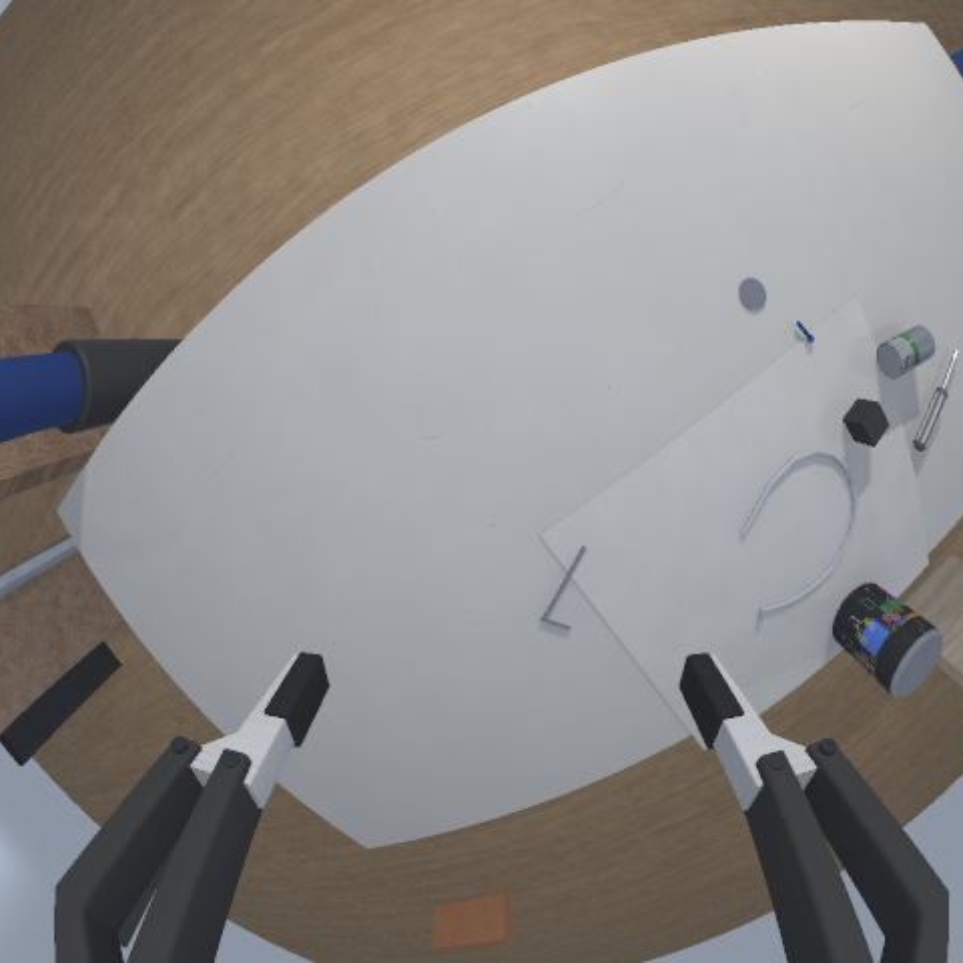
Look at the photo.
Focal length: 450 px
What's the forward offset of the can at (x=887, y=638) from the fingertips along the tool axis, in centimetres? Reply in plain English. Depth-wise, along the approach, the can at (x=887, y=638) lies in front of the fingers by 13.5 cm.
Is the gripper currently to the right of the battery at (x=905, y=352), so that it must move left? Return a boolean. False
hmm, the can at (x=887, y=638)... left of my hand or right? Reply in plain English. Relative to my fingers, the can at (x=887, y=638) is on my right.
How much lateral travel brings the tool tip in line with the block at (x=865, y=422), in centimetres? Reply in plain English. In the left-right direction, the block at (x=865, y=422) is displaced from the claw by 29.6 cm right.
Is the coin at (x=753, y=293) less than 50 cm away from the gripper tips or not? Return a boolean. True
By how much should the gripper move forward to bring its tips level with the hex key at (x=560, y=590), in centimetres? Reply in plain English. Depth-wise, along the approach, the hex key at (x=560, y=590) lies in front of the fingers by 20.5 cm.
